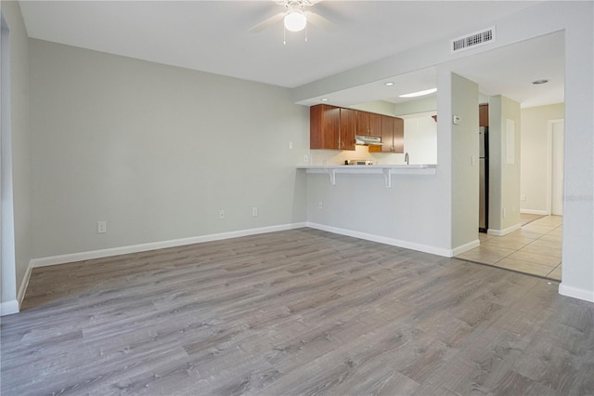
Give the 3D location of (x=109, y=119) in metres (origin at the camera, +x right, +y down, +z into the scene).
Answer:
(-2.34, -0.98, 3.93)

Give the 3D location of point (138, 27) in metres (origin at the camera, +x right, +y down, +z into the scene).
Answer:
(-1.61, -1.73, 3.20)

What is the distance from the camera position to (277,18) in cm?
266

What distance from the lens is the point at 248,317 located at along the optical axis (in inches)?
91.4

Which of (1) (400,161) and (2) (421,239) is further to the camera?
(1) (400,161)

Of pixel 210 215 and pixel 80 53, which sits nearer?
pixel 80 53

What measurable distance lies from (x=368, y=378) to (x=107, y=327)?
70.2 inches

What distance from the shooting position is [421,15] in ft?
9.68

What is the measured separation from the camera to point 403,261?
3682 millimetres

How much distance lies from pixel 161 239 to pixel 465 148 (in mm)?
4230

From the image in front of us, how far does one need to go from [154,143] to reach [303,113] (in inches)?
108

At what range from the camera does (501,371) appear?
166 cm

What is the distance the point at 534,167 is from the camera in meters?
7.36

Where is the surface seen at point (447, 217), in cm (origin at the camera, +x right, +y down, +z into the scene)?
(184, 23, 383)

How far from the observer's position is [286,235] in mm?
5211

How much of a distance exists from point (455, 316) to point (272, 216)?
12.0ft

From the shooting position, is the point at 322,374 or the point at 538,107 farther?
the point at 538,107

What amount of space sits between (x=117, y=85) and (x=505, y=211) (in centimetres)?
614

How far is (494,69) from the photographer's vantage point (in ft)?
12.2

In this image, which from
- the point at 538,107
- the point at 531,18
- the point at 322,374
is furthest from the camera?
the point at 538,107

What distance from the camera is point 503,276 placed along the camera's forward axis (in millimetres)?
3152

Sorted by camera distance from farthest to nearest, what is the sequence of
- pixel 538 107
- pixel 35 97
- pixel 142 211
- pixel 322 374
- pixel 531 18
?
pixel 538 107
pixel 142 211
pixel 35 97
pixel 531 18
pixel 322 374

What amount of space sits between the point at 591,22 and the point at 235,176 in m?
4.33
